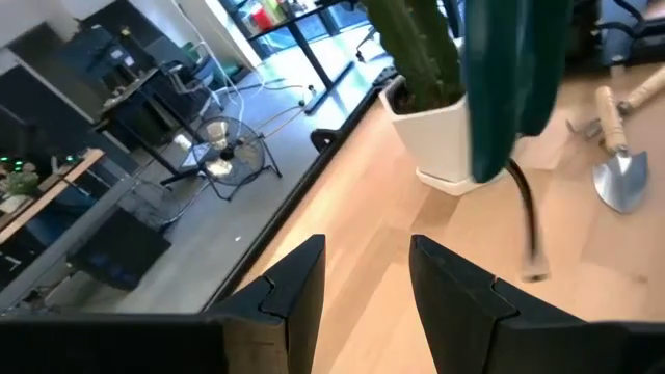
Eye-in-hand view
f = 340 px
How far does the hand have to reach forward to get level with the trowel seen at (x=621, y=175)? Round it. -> About 23 centimetres, forward only.
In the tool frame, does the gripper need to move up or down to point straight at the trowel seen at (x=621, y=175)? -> Shift down.
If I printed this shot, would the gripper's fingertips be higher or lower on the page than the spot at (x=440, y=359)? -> In the shot, the gripper's fingertips appear higher than the spot at (x=440, y=359).
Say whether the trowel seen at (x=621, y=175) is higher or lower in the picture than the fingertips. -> In the picture, the trowel seen at (x=621, y=175) appears higher than the fingertips.
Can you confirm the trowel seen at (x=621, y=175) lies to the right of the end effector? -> yes
